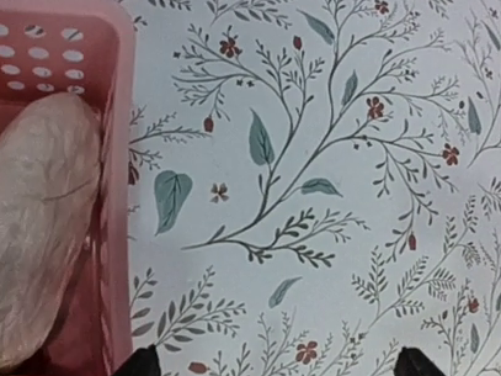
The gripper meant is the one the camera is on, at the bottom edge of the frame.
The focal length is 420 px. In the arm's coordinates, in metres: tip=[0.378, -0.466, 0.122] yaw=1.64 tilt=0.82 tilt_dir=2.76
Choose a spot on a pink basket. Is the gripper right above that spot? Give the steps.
Pink basket: at (47, 40)
Where the gripper would land: (181, 318)
Gap right in the picture ≈ -0.072 m
Gap up in the picture ≈ 0.104 m
Picture right, in the arm's axes = (cos(yaw), sin(yaw)) = (cos(1.64), sin(1.64)) = (-0.069, 0.998)
Picture up, in the arm's axes = (-sin(yaw), cos(yaw)) = (-0.998, -0.069)
Move = gap right × picture right + gap up × picture up = -0.072 × (-0.069, 0.998) + 0.104 × (-0.998, -0.069) = (-0.099, -0.079) m
New position = tip + move = (0.378, -0.466) + (-0.099, -0.079) = (0.279, -0.545) m
Distance to move = √((-0.099)² + (-0.079)²) = 0.127 m
Lined up (within 0.02 m)? 0.127 ≥ 0.02, so no
